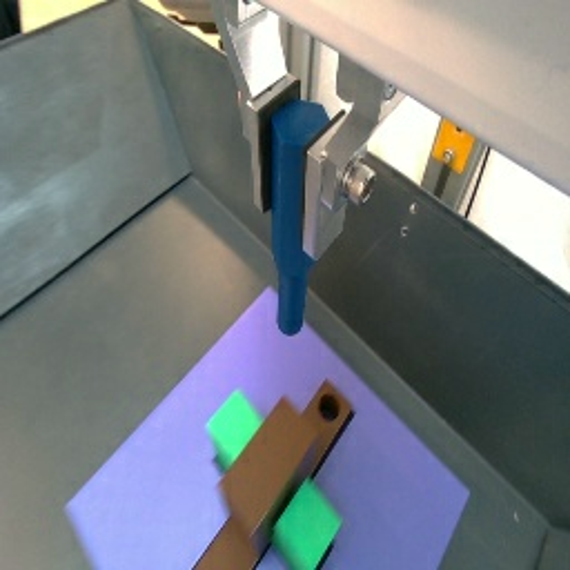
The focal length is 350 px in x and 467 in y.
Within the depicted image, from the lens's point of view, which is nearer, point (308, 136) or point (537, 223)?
point (308, 136)

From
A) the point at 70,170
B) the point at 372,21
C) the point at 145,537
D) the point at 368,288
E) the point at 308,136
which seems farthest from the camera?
the point at 70,170

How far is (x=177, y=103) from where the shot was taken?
1.669ft

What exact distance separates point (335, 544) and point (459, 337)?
0.592 ft

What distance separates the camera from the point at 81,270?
1.475ft

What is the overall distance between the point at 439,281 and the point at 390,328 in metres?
0.070

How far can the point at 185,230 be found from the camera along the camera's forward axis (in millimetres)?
484

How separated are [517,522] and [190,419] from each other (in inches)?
12.14

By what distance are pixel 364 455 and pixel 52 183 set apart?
44.3 centimetres

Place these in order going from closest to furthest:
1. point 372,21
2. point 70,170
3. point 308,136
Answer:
point 372,21 < point 308,136 < point 70,170

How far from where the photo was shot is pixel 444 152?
0.323 metres

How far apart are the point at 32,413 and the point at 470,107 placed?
1.430 feet

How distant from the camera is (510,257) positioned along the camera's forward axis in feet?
0.909

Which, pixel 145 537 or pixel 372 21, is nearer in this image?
pixel 372 21

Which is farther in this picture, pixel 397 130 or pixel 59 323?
pixel 397 130

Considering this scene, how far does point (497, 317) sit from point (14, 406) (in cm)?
47.9

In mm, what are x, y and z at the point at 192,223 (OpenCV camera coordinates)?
(-121, -65, 490)

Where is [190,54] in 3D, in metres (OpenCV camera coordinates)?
(-0.116, -0.228, 0.455)

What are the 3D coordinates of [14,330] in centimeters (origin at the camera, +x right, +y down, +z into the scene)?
(-31.2, 4.1, 40.6)

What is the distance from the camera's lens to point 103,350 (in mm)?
396

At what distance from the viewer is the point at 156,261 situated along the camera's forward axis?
18.01 inches

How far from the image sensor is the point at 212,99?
452mm

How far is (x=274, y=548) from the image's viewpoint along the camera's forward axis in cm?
26.0
